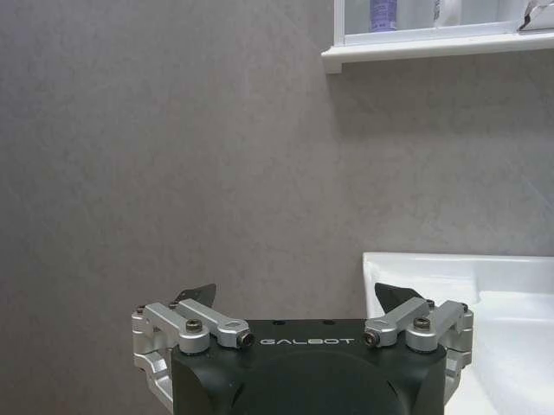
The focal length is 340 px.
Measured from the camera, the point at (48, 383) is 29.0 cm away.
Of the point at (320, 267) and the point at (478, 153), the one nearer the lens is the point at (478, 153).
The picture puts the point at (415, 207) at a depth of 20.6 cm.
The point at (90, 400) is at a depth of 28.7 cm.
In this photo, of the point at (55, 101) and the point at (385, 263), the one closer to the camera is the point at (385, 263).
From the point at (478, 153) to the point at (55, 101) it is 28.3 cm.
